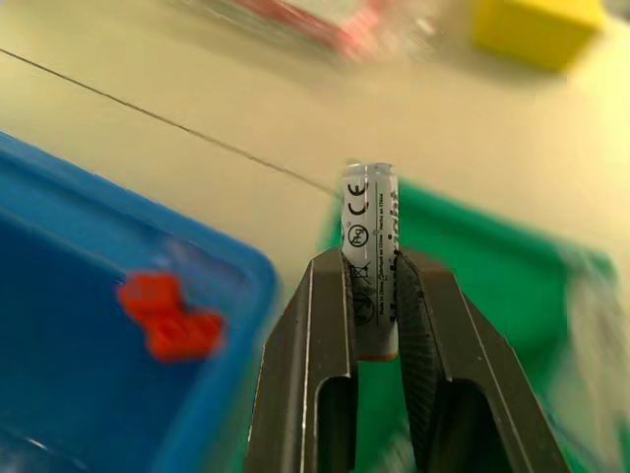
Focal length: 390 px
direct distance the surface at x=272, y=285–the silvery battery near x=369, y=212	7.3 centimeters
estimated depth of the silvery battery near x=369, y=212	8.9 centimeters
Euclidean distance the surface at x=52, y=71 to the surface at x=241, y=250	22.0 centimeters
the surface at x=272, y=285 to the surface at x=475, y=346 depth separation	9.0 centimeters
